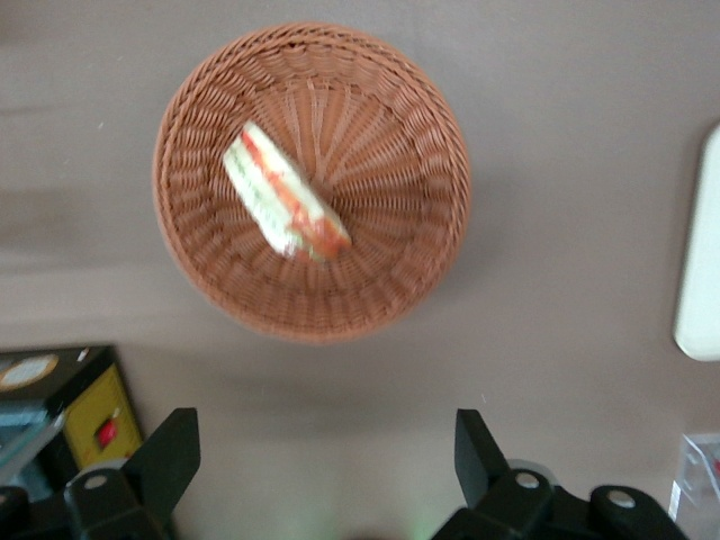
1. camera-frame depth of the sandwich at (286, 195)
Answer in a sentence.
From the viewpoint of this photo, the sandwich at (286, 195) is 351mm away.
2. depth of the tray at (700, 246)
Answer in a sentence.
From the viewpoint of this photo, the tray at (700, 246) is 459mm away.
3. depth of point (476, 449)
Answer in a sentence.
From the viewpoint of this photo, point (476, 449) is 119mm away.
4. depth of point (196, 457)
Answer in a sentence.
From the viewpoint of this photo, point (196, 457) is 148mm away.
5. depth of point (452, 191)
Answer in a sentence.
From the viewpoint of this photo, point (452, 191) is 405mm away.
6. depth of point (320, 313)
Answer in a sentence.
From the viewpoint of this photo, point (320, 313) is 467mm away.
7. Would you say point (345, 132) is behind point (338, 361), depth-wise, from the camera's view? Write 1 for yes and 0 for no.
0
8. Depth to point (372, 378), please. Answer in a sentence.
The distance from the camera to point (372, 378) is 537mm.
